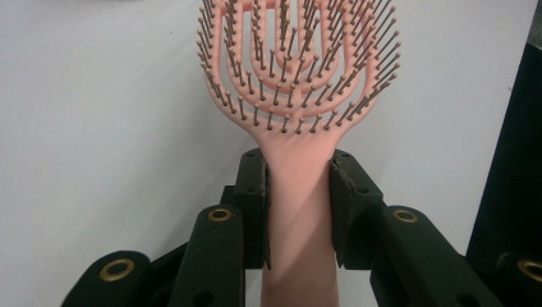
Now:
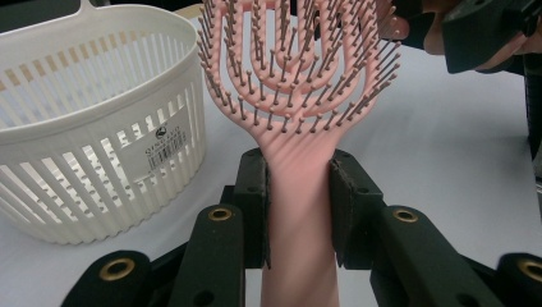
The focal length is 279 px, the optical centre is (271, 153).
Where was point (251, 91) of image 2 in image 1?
moved
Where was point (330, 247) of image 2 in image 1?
on the gripper
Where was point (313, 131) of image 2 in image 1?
moved
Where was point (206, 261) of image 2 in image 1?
on the gripper
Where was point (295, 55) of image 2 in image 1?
moved
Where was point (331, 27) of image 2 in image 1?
moved
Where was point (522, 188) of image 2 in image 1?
out of view
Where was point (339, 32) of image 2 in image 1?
moved
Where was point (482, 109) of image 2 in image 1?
out of view
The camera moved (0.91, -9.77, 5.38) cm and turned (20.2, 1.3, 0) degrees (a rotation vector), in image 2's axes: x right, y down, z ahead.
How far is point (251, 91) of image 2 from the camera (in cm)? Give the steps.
In image 1: it moved, so can't triangulate
Depth by eye ≈ 8.8 cm
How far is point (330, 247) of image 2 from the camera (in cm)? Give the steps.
In image 1: it moves with the camera, so can't triangulate
Depth by eye ≈ 8.6 cm
